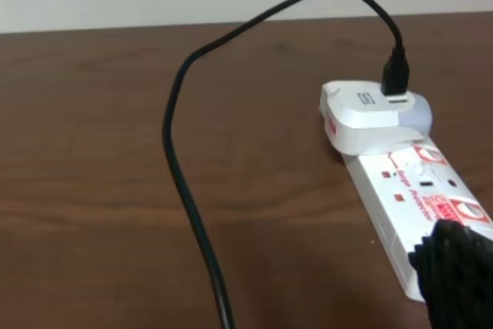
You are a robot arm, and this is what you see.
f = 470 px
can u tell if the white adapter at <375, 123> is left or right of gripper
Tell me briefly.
Going by the photo, right.
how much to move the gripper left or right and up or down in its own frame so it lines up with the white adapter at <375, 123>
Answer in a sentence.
It's 136 mm right and 77 mm down in the gripper's frame.
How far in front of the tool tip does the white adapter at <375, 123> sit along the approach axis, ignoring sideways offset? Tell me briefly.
218 mm in the pointing direction.
